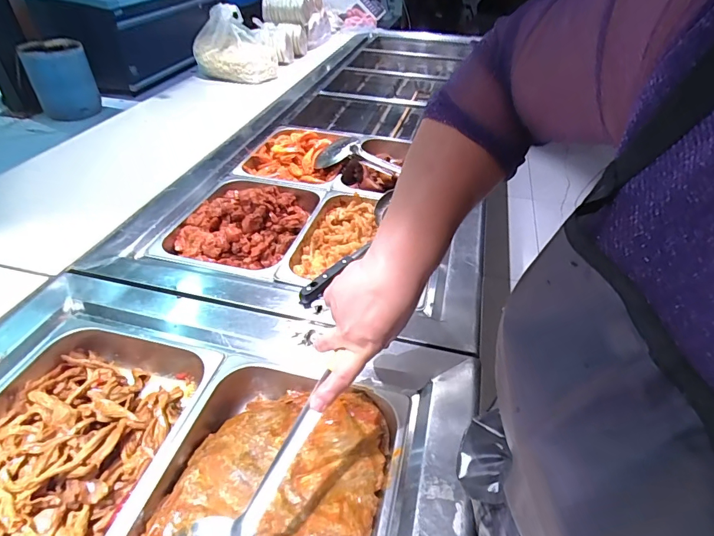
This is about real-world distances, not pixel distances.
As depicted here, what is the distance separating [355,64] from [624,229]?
180.5 centimetres

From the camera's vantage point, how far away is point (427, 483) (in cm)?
45.8

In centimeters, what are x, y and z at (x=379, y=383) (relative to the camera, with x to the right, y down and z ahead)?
(3.0, 15.5, 56.3)

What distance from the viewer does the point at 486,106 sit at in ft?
1.170

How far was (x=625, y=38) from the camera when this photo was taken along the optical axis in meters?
0.240

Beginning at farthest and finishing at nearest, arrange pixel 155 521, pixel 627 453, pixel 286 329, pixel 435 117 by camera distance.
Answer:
pixel 286 329 → pixel 155 521 → pixel 435 117 → pixel 627 453

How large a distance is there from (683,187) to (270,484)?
15.17 inches

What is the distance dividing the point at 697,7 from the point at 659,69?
27mm

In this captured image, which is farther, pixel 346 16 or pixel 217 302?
pixel 346 16

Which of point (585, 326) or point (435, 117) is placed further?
point (435, 117)

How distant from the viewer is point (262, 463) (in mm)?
492

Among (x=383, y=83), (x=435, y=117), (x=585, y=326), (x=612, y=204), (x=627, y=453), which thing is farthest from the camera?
(x=383, y=83)

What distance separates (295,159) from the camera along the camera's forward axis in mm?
1105

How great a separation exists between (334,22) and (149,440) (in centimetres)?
209.4

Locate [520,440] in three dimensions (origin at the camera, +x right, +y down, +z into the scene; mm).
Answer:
(80, 84, 206)

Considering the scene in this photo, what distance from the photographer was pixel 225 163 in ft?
3.388

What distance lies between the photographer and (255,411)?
0.556 m

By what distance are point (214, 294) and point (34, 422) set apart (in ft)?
0.915

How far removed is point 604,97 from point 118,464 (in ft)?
2.029

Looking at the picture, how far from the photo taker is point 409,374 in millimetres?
571

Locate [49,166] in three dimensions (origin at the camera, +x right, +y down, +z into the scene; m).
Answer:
(-1.026, -0.337, 1.403)

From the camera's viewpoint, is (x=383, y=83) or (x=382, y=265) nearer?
(x=382, y=265)

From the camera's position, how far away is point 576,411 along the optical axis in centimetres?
18.3
